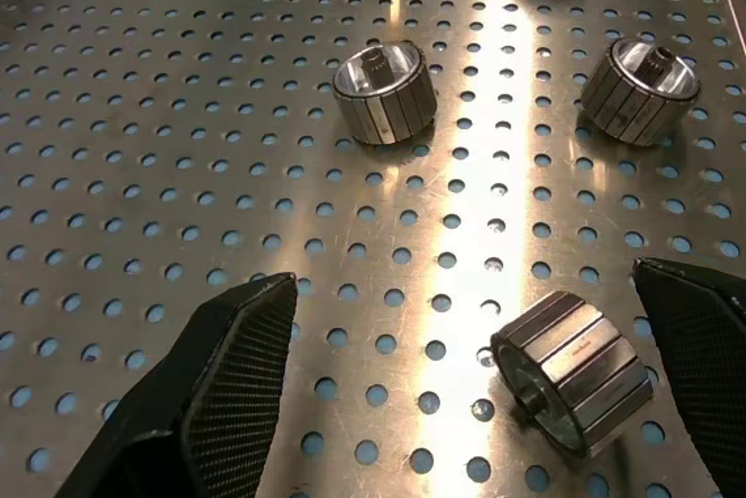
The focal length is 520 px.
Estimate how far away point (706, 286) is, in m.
0.08
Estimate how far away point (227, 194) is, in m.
0.19
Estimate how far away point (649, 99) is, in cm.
17.4
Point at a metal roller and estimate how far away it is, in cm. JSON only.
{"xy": [643, 88], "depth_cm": 17.3}
